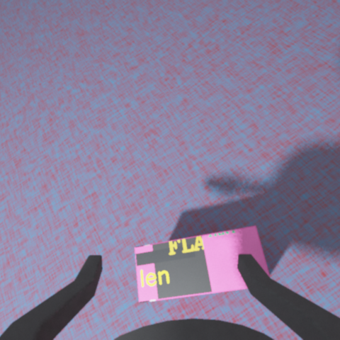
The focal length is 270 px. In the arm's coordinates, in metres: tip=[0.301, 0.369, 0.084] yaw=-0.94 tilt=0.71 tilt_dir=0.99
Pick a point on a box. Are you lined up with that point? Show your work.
Box: at (195, 264)
Where the gripper would land, going straight down: (188, 267)
Gap right in the picture ≈ 0.005 m
Gap up in the picture ≈ 0.002 m
Picture right, in the arm's axes = (cos(yaw), sin(yaw)) = (cos(-0.94), sin(-0.94)) = (0.590, -0.808)
Picture up, in the arm's axes = (-sin(yaw), cos(yaw)) = (0.808, 0.590)
Move = gap right × picture right + gap up × picture up = 0.005 × (0.590, -0.808) + 0.002 × (0.808, 0.590) = (0.005, -0.003) m
Target = tip + move = (0.301, 0.369) + (0.005, -0.003) = (0.306, 0.366) m
Distance to move = √(0.005² + (-0.003)²) = 0.006 m
Lined up (within 0.02 m)? 0.006 < 0.02, so yes
